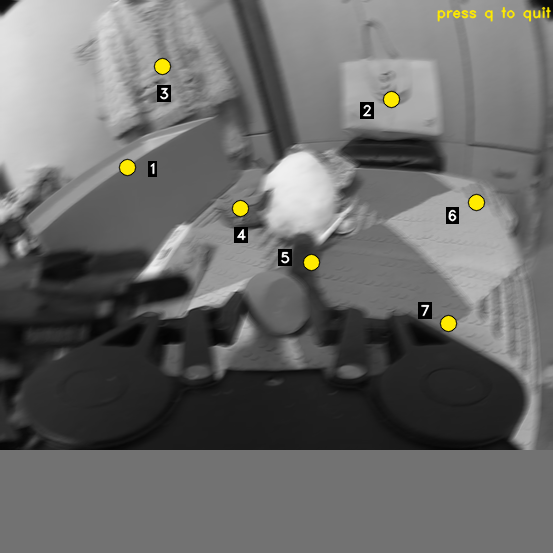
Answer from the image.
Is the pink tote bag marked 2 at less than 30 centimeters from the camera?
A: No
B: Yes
A: No
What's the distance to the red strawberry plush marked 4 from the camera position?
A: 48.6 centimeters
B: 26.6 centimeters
B: 26.6 centimeters
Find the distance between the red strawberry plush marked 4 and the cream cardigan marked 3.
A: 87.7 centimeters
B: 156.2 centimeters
A: 87.7 centimeters
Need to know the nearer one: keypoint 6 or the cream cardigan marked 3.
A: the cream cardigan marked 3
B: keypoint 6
B: keypoint 6
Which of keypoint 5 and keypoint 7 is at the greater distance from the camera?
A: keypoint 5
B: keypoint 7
A: keypoint 5
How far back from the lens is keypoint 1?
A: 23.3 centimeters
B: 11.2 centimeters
A: 23.3 centimeters
